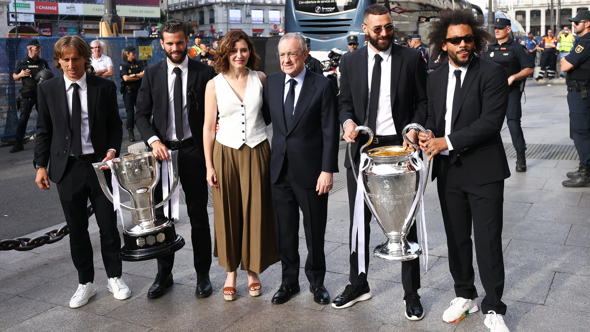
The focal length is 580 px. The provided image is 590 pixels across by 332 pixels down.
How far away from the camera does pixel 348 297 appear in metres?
3.84

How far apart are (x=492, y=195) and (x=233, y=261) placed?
1795 mm

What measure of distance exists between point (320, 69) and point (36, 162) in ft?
27.7

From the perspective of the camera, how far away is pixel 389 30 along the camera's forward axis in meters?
3.59

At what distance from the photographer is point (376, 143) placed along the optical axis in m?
3.68

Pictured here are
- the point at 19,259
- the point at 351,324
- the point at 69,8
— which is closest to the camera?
the point at 351,324

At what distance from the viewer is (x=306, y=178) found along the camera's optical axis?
3814 mm

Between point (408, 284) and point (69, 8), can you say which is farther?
point (69, 8)

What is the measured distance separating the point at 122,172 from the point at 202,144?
67 cm

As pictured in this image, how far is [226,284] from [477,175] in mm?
1875

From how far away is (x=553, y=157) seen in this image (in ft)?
28.5

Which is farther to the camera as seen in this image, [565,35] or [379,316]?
[565,35]

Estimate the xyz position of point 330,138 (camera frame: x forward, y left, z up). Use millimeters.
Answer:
(3760, -234, 180)

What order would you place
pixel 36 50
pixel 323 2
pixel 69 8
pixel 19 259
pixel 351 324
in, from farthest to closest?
pixel 69 8
pixel 323 2
pixel 36 50
pixel 19 259
pixel 351 324

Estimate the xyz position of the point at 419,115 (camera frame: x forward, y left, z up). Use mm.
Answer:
(3658, -790, 317)

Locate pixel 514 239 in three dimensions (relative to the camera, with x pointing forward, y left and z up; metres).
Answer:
(5.07, -1.93, -0.65)

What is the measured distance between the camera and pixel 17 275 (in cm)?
467

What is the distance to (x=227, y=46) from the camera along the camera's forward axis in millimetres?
3756

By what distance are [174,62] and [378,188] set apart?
179 cm

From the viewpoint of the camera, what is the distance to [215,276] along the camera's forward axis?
177 inches

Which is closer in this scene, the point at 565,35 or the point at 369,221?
the point at 369,221

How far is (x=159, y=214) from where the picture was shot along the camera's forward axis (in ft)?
13.4

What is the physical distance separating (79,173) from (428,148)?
2350 mm
